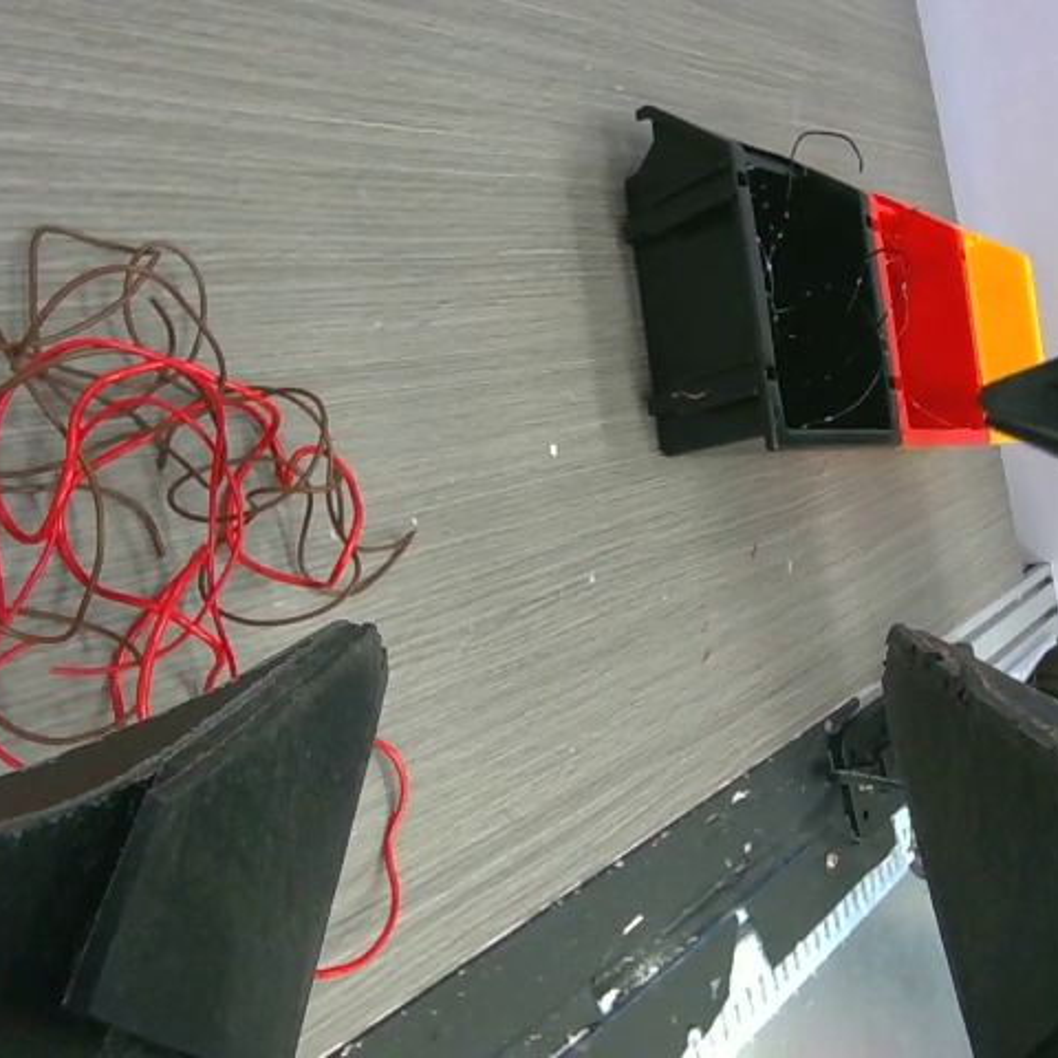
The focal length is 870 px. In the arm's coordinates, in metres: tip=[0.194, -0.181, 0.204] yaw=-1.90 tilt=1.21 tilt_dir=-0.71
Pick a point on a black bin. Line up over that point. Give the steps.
Black bin: at (752, 243)
Going straight down, the gripper lands at: (218, 663)
Gap right in the picture ≈ 0.184 m
Gap up in the picture ≈ 0.191 m
Picture right, in the arm's axes = (cos(yaw), sin(yaw)) = (cos(-1.90), sin(-1.90)) = (-0.323, -0.946)
Picture up, in the arm's axes = (-sin(yaw), cos(yaw)) = (0.946, -0.323)
Move = gap right · picture right + gap up · picture up = 0.184 · (-0.323, -0.946) + 0.191 · (0.946, -0.323) = (0.121, -0.236) m
New position = tip + move = (0.194, -0.181) + (0.121, -0.236) = (0.315, -0.417) m
Distance to move = √(0.121² + (-0.236)²) = 0.265 m
Lined up already (within 0.02 m)? 0.265 ≥ 0.02, so no
